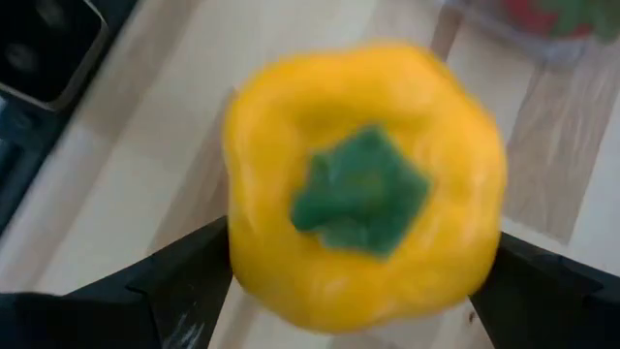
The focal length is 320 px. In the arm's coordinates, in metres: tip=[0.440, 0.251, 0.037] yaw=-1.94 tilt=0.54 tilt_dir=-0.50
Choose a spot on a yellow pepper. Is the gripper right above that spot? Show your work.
Yellow pepper: pixel (364, 148)
Where the gripper would land: (345, 230)
Error right in the picture ~ -0.004 m
Error up in the picture ~ 0.017 m
Picture right, in the arm's axes = (cos(yaw), sin(yaw)) = (cos(-1.94), sin(-1.94)) = (-0.361, -0.933)
Picture up, in the arm's axes = (-sin(yaw), cos(yaw)) = (0.933, -0.361)
Move = error right * picture right + error up * picture up = -0.004 * (-0.361, -0.933) + 0.017 * (0.933, -0.361) = (0.017, -0.002) m
Goal = tip + move = (0.440, 0.251) + (0.017, -0.002) = (0.457, 0.249) m
Length of the move = sqrt(0.017**2 + (-0.002)**2) = 0.017 m
Lined up (within 0.02 m)? 0.017 < 0.02, so yes
